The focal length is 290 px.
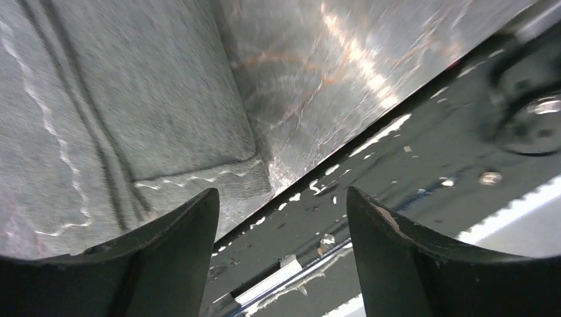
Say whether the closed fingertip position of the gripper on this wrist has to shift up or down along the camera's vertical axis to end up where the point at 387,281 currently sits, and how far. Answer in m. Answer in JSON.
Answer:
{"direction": "down", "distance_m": 0.020}

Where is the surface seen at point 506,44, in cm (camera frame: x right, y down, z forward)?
(13.3, -6.9, 16.9)

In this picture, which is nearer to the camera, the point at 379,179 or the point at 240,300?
the point at 379,179

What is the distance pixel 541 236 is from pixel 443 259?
0.241 meters

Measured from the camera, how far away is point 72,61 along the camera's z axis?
0.554 feet

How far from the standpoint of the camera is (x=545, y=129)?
0.595ft

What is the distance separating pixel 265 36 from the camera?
6.55 inches

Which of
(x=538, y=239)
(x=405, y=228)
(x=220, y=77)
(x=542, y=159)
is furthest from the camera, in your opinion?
(x=538, y=239)

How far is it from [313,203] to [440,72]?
120mm

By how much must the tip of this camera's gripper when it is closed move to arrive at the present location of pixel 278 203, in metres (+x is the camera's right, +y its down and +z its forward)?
(-0.003, 0.014, 0.063)

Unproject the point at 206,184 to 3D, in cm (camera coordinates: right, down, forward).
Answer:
(-5.6, 1.8, 20.5)

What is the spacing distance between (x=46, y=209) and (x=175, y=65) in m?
0.151

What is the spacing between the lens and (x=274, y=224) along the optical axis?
21.9 centimetres

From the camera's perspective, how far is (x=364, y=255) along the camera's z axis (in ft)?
0.379

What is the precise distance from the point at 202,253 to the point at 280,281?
0.468 feet

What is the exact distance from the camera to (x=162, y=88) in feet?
0.580

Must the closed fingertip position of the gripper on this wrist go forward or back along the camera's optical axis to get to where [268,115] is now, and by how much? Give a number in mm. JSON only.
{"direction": "forward", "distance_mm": 36}

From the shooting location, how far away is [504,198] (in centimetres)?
21.0

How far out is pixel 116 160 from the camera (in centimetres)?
19.6

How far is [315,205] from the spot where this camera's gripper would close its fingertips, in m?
0.070

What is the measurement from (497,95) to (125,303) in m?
0.219

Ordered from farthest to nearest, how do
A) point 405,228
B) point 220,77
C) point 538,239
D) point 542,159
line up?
point 538,239
point 542,159
point 220,77
point 405,228

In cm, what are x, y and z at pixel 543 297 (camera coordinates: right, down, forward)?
(3.7, 2.0, 4.0)

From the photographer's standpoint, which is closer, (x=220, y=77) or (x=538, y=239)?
(x=220, y=77)

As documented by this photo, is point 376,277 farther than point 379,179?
No

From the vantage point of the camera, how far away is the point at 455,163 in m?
0.199

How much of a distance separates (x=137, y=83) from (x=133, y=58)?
15 mm
